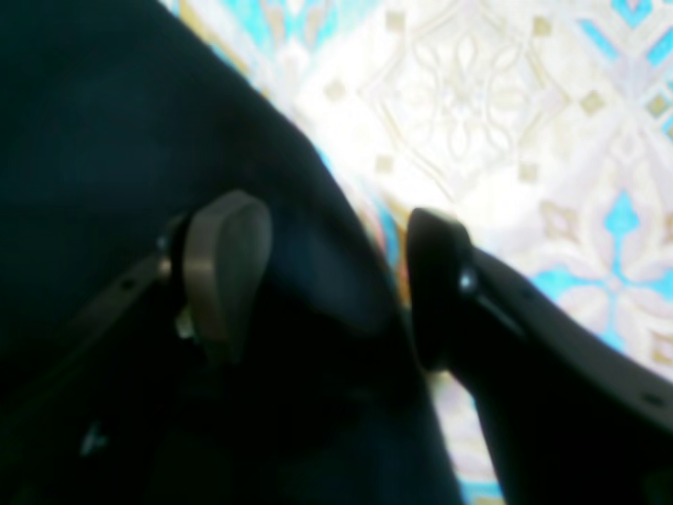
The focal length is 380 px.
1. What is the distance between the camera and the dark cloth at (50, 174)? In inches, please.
4.9
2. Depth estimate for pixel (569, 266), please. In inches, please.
5.7
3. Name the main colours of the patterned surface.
The patterned surface is mostly white or cream, with light blue and tan designs.
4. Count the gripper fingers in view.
Two gripper fingers
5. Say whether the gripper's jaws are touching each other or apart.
The gripper's jaws are apart.
